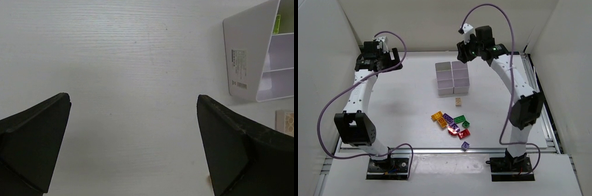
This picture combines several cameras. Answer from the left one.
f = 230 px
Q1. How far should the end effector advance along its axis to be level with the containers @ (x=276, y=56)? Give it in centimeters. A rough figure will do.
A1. 20

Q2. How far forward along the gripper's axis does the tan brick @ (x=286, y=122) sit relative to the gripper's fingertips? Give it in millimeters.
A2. 119

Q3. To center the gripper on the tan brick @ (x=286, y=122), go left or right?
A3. right

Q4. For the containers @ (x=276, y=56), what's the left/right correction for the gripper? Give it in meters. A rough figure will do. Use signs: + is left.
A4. -0.25

